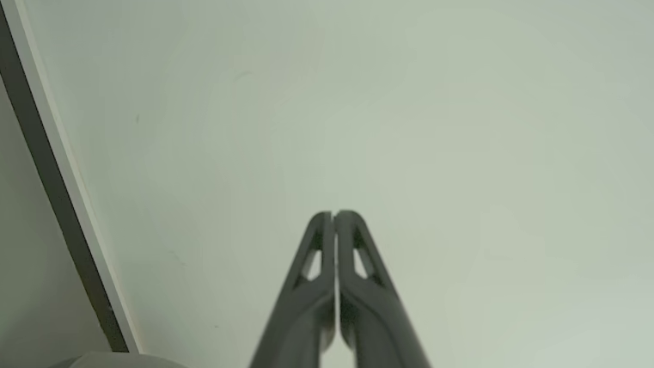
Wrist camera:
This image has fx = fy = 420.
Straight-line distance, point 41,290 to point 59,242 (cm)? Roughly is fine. 9 centimeters
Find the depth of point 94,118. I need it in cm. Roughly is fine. 66 centimeters
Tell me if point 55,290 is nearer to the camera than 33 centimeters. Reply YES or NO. NO
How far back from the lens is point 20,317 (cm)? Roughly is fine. 67 centimeters
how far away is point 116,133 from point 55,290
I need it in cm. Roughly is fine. 34 centimeters
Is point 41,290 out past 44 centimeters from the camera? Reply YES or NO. YES
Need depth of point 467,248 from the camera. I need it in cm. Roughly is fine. 78 centimeters
